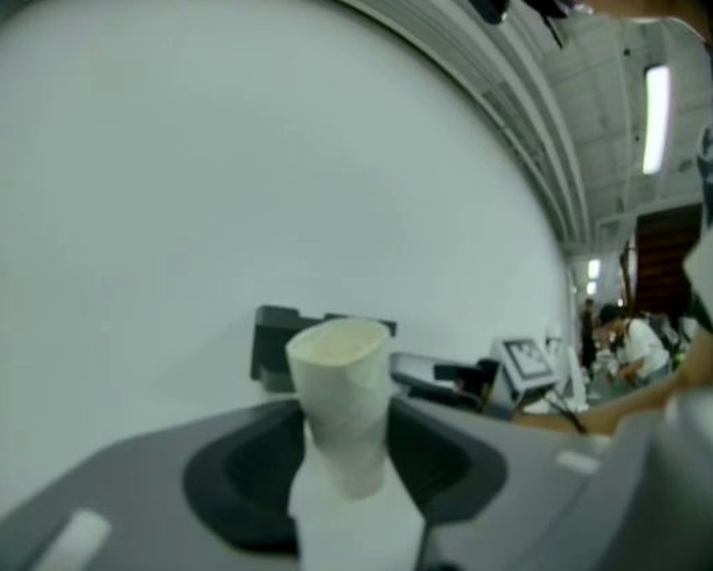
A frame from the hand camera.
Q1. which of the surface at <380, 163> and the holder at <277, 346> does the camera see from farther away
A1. Seen from the camera, of the surface at <380, 163> and the holder at <277, 346> the further one is the surface at <380, 163>.

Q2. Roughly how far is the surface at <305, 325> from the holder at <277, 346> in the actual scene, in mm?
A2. Going straight from the surface at <305, 325> to the holder at <277, 346> covers 94 millimeters.

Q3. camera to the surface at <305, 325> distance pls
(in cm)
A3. In this image, the depth of the surface at <305, 325> is roughly 19.3 centimeters.

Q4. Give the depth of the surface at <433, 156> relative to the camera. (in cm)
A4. The range from the camera to the surface at <433, 156> is 55.4 centimeters.

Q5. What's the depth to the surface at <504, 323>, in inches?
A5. The camera is separated from the surface at <504, 323> by 26.5 inches.

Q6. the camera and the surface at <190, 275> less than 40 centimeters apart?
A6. Yes

